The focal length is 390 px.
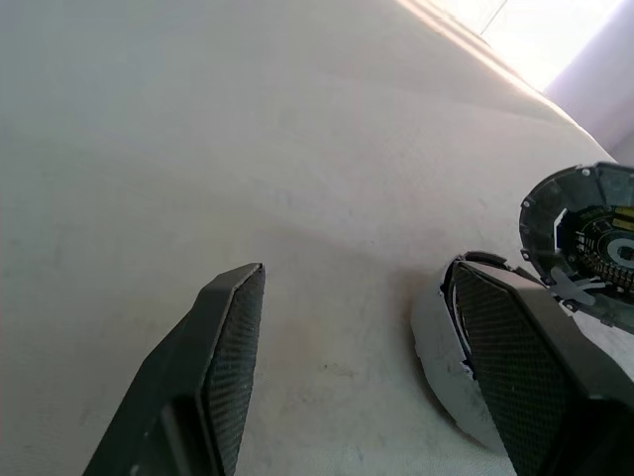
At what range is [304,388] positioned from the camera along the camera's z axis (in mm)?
149

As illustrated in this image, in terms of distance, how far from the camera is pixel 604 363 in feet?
0.200

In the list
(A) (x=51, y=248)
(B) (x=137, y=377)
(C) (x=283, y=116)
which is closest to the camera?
(B) (x=137, y=377)

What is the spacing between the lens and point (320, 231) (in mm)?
210

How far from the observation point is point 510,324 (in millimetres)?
75

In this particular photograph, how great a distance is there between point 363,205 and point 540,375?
0.603 ft

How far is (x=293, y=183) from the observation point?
22.8cm

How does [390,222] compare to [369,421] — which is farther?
[390,222]

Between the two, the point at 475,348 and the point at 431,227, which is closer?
the point at 475,348

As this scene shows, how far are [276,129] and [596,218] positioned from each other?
185 millimetres

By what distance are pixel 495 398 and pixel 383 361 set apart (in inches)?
3.65

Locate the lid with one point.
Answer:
[581, 233]

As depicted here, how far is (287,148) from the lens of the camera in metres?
0.249

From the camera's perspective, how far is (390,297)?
7.85 inches

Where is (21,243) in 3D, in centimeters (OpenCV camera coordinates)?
(-10.9, 0.1, 14.0)

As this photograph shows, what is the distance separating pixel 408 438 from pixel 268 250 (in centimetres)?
10.0

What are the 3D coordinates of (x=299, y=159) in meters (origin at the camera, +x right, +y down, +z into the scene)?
(-0.014, -0.051, 0.246)

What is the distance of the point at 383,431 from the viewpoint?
15.2 centimetres
